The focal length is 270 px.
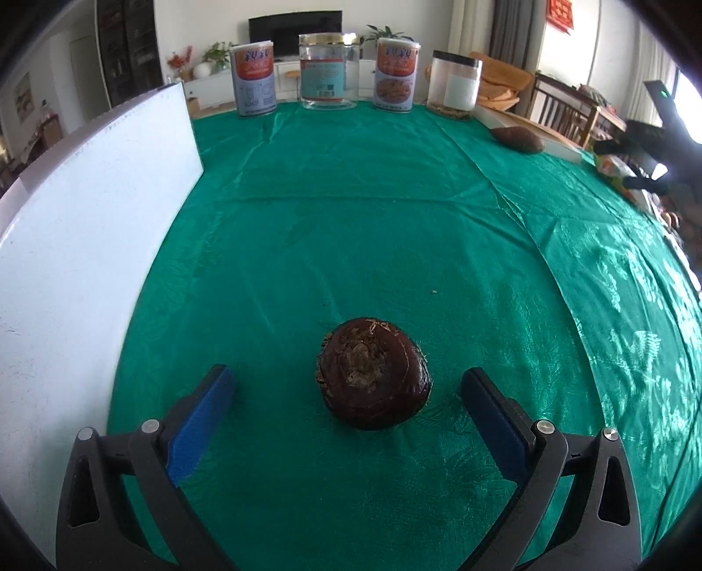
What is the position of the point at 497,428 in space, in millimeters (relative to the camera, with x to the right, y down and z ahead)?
(51, 47, 73)

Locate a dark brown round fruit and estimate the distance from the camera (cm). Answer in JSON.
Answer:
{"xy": [373, 374], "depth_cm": 9.1}

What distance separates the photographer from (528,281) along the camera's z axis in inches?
5.86

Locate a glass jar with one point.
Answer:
(329, 73)

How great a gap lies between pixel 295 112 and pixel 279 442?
1.304 ft

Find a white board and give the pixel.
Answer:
(88,229)

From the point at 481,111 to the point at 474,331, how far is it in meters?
0.43

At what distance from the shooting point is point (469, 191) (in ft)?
0.68

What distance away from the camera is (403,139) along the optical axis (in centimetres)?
26.8

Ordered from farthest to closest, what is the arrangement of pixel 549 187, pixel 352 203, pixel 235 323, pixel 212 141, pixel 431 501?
pixel 212 141 → pixel 549 187 → pixel 352 203 → pixel 235 323 → pixel 431 501

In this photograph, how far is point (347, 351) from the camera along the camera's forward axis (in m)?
0.10

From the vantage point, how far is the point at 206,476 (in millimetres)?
82

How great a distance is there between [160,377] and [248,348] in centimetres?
5.1

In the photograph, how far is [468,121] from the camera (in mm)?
352

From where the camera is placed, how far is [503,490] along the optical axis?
0.08 metres

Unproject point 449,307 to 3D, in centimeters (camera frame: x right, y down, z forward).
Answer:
(5.4, 0.9, 13.6)

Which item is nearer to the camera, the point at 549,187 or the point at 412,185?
the point at 412,185

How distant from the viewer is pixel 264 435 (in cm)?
9.6

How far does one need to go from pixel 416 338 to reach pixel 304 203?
0.400 ft

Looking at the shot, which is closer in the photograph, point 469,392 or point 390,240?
point 469,392
